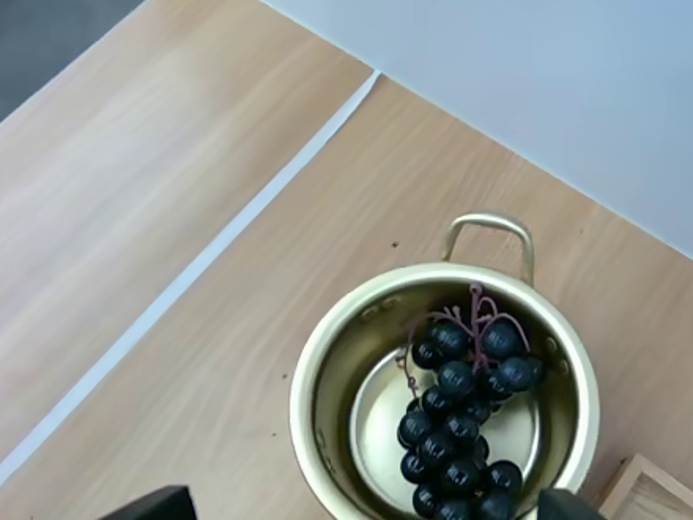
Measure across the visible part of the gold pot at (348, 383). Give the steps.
True size ≈ 16.2 cm
Opposite edges: (314, 491), (572, 330)
Size in the image = √((572 − 314)² + (491 − 330)²) = 304 px
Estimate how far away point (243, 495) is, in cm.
38.4
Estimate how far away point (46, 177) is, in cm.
46.6
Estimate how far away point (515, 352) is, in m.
0.351
